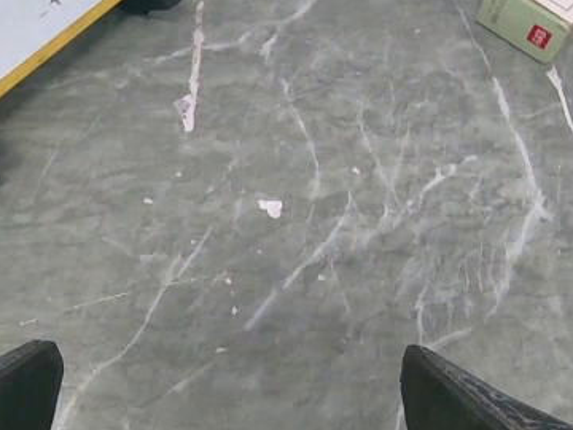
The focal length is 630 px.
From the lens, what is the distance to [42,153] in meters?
0.325

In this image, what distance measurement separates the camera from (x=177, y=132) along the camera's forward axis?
1.128 feet

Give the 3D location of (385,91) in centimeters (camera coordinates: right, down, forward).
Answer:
(5.8, -7.1, 38.0)

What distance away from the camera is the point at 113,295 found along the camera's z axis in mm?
287

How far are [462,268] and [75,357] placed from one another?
0.193 meters

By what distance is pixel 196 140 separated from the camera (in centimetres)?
34.2

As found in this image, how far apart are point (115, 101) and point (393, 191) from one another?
0.161 meters

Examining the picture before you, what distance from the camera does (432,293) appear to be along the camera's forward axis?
1.015ft

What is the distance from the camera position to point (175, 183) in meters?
0.325

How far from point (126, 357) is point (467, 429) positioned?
20.0cm

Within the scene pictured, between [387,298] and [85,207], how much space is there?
15.7 centimetres

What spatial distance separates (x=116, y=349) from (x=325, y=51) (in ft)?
0.728

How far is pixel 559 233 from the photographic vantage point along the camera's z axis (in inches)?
13.35

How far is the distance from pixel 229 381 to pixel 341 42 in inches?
8.93

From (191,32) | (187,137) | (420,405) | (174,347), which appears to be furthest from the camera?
(191,32)

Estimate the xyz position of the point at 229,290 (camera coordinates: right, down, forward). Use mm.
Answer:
(-27, 36, 296)

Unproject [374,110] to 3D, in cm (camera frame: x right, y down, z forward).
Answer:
(5.0, -5.9, 37.1)

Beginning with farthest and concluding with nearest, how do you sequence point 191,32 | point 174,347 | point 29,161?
1. point 191,32
2. point 29,161
3. point 174,347

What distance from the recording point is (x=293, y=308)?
0.968ft

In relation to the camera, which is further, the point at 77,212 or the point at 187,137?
the point at 187,137

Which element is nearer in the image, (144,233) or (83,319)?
(83,319)

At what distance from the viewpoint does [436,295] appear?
0.309 meters

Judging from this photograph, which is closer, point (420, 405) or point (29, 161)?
point (420, 405)
